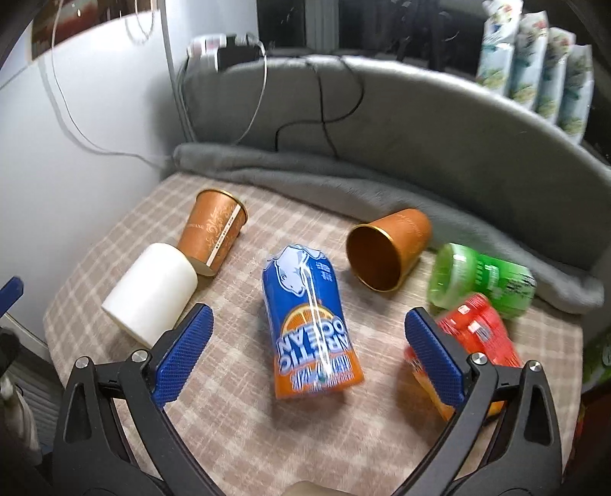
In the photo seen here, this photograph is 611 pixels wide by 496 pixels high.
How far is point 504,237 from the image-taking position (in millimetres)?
221

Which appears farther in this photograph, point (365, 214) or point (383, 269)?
point (365, 214)

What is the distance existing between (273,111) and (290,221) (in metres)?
0.17

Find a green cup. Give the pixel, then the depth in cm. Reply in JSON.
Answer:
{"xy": [481, 282], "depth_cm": 17.0}

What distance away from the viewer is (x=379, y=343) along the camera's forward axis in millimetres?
200

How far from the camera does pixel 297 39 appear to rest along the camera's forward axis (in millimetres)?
723

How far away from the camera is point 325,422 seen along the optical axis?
0.494 feet

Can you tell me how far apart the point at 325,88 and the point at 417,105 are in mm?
119

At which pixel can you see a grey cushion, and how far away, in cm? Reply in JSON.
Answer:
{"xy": [382, 115], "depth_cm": 24.8}

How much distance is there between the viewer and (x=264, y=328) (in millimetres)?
216

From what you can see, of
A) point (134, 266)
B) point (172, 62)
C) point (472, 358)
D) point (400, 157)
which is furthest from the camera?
point (172, 62)

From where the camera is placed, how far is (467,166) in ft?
0.75

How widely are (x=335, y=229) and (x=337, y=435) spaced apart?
238 mm

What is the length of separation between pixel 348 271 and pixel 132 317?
22.3cm

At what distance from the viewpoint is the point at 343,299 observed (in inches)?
9.26

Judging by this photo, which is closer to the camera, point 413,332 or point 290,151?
point 413,332

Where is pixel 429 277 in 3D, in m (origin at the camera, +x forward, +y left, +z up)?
(0.246, -0.142, -0.043)

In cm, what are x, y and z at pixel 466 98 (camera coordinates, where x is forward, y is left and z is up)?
(17.9, -17.6, 15.8)

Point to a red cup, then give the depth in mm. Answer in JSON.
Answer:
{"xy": [476, 336], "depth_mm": 115}

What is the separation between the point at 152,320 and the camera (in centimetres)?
16.6
